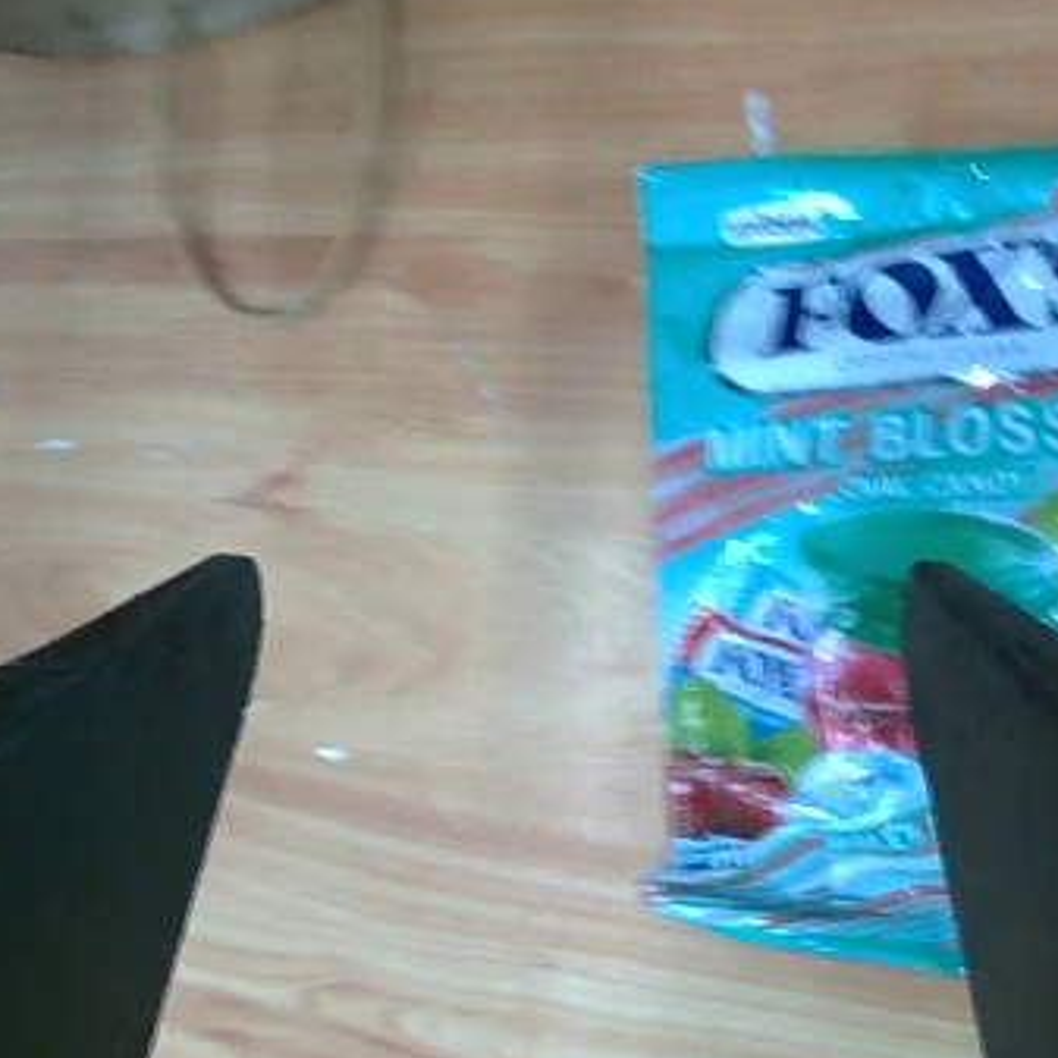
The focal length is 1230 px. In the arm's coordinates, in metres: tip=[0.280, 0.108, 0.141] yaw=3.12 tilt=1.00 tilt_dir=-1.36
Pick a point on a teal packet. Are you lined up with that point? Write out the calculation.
Teal packet: pixel (990, 362)
Spot straight below the gripper: (774, 573)
Offset right in the picture: about 0.044 m
Offset up in the picture: about 0.042 m
Picture right, in the arm's axes = (cos(yaw), sin(yaw)) = (cos(3.12), sin(3.12)) = (-1.000, 0.022)
Picture up, in the arm's axes = (-sin(yaw), cos(yaw)) = (-0.022, -1.000)
Move = offset right * picture right + offset up * picture up = 0.044 * (-1.000, 0.022) + 0.042 * (-0.022, -1.000) = (-0.045, -0.041) m
New position = tip + move = (0.280, 0.108) + (-0.045, -0.041) = (0.235, 0.067) m
Distance to move = sqrt((-0.045)^2 + (-0.041)^2) = 0.061 m
Lined up (within 0.02 m)? 0.061 >= 0.02, so no
